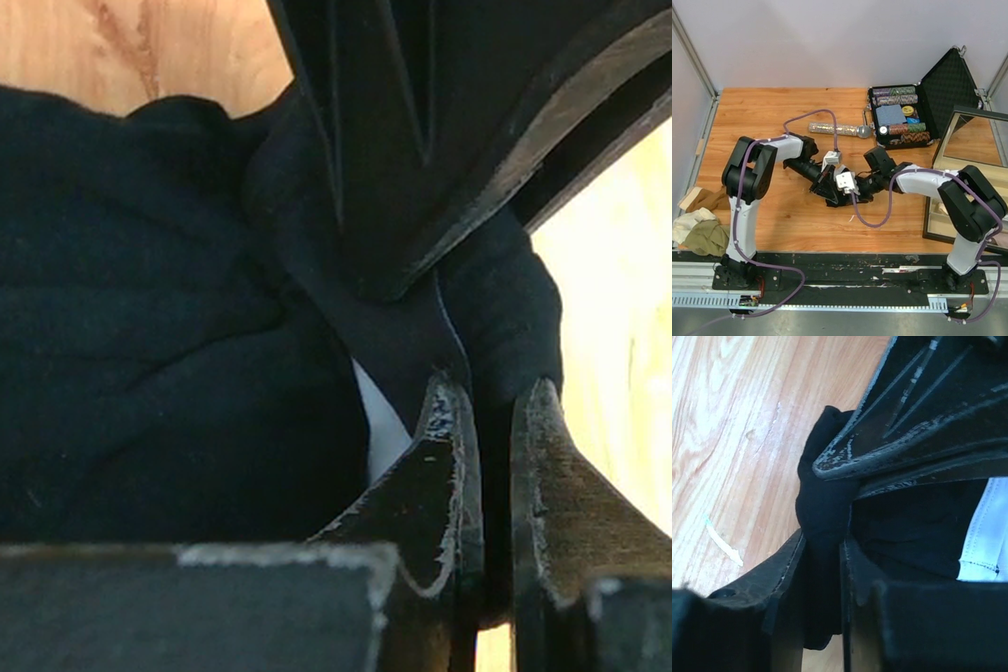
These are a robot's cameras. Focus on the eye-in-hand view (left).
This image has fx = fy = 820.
Q1. Is the surface at (x=460, y=441) less than 50 millimetres from the camera? Write 1 for yes and 0 for no.
A1. 0

Q2. How much is the distance from the surface at (x=460, y=441) to the surface at (x=645, y=74)?
A2. Around 58 millimetres.

Q3. i need the depth for the surface at (x=325, y=117)
A3. I'd say 133 millimetres.

Q4. Depth of the surface at (x=318, y=402) from the viewer?
A4. Somewhere near 154 millimetres.

Q5. Would you say the surface at (x=645, y=74) lies more than 80 millimetres from where the camera is? Write 1 for yes and 0 for no.
A5. 1

Q6. how far is it the surface at (x=318, y=402) to the surface at (x=325, y=117)
A6. Looks like 52 millimetres.

Q7. If I'm looking through this camera, how far away is the surface at (x=396, y=414)?
A7. Somewhere near 151 millimetres.

